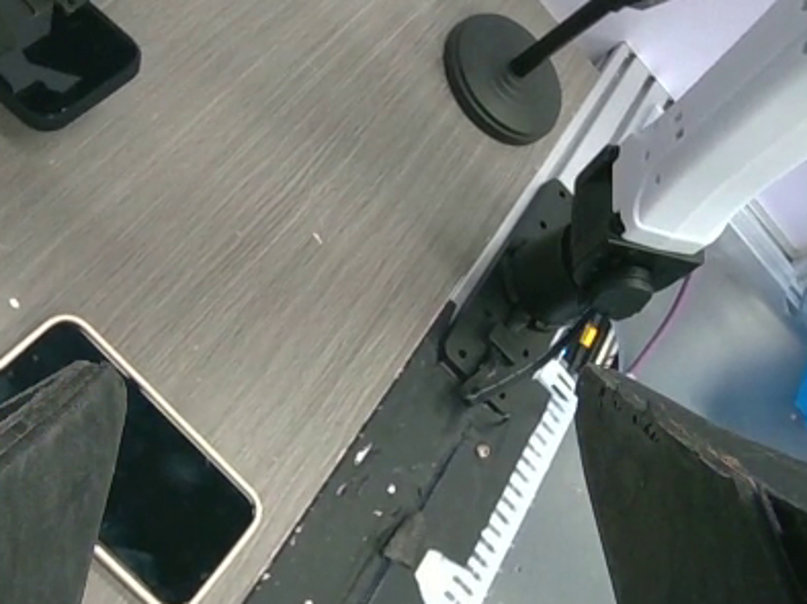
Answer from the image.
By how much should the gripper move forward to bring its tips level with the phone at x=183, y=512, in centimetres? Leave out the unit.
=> 8.8
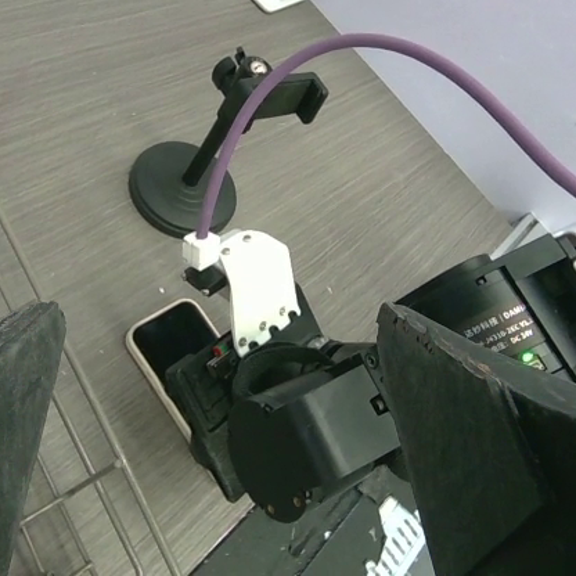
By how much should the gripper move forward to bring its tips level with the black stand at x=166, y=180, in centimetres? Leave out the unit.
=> 30.8
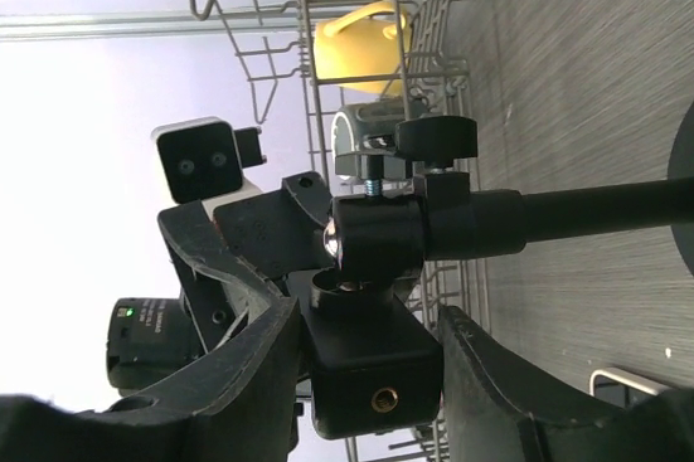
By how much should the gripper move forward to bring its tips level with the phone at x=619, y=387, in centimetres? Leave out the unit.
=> 4.4
